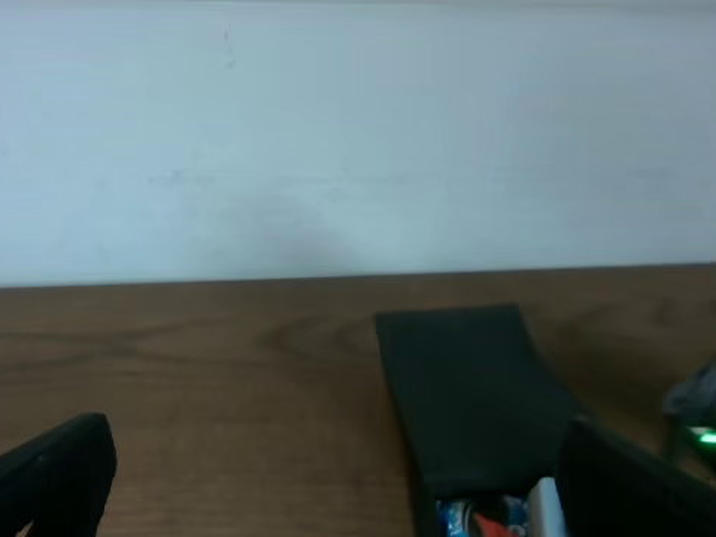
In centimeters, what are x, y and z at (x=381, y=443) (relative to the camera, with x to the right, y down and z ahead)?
(2.5, 19.5, 54.2)

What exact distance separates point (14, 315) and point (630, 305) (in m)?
0.844

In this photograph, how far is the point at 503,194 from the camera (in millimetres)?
662

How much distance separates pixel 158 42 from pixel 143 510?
0.484 meters

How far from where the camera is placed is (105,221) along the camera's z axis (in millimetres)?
624

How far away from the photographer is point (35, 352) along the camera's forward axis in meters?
0.580

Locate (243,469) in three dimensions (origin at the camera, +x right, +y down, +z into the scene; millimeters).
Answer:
(-122, 214, 510)

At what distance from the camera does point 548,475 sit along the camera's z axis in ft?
1.500

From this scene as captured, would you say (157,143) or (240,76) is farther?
(157,143)

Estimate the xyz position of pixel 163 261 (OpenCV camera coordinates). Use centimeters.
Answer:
(-27.8, -1.0, 67.6)

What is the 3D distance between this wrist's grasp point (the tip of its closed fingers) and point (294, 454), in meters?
0.467

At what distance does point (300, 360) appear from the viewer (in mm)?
604

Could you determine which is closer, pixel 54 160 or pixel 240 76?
pixel 240 76

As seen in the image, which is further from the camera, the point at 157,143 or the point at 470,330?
the point at 470,330

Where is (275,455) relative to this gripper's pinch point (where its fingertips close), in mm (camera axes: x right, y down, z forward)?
(-84, 170, 428)

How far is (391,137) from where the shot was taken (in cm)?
59.4

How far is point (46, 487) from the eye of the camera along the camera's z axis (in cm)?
7.2

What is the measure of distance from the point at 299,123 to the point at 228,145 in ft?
0.293

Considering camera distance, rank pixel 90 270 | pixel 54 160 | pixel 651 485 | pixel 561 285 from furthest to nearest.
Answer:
pixel 561 285 > pixel 90 270 > pixel 54 160 > pixel 651 485

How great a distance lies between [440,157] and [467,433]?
0.330 metres

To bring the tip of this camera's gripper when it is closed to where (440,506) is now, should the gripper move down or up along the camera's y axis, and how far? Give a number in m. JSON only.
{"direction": "down", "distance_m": 0.189}

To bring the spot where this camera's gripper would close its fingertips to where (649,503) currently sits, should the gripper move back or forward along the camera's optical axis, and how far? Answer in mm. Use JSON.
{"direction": "back", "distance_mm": 25}

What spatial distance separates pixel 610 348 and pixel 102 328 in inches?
26.22

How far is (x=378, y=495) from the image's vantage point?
506 mm

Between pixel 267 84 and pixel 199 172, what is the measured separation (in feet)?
0.468

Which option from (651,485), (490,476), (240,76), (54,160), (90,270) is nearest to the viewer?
(651,485)

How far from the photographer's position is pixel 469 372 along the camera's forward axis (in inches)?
23.11
